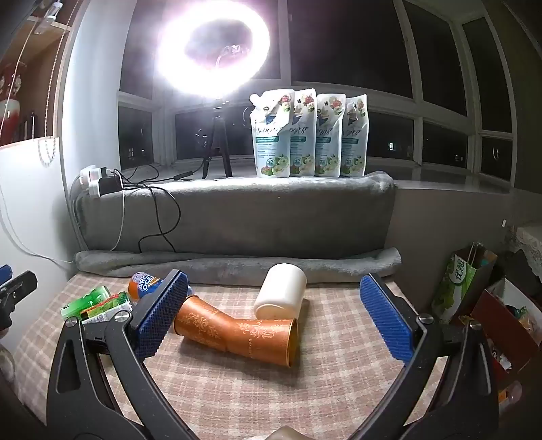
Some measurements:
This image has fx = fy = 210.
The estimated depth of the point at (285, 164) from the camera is 19 inches.
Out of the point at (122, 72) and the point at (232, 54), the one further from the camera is the point at (122, 72).
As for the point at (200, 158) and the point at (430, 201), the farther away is the point at (200, 158).
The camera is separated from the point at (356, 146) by 19 inches.
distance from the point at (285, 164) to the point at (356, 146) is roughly 7 inches
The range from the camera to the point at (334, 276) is 15 inches.
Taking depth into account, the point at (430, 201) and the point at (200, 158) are 44 inches apart.
